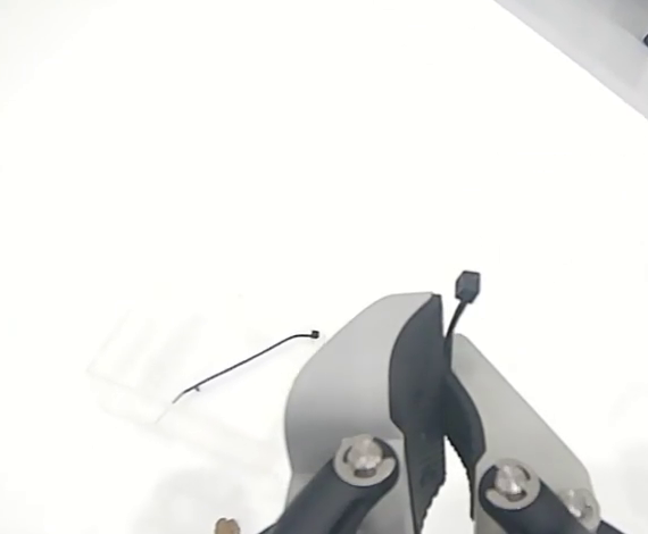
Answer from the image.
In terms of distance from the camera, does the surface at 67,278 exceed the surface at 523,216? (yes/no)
No
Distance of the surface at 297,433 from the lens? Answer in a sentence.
I'd say 3.7 inches.
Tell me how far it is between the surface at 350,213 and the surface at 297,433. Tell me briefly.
Around 11.9 inches, point to point.
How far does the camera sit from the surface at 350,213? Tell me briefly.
Approximately 15.3 inches.
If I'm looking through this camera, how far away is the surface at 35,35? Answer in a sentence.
I'd estimate 15.8 inches.
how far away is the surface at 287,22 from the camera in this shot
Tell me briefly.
Somewhere near 18.7 inches.
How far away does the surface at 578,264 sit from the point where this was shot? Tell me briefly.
Looks like 16.5 inches.
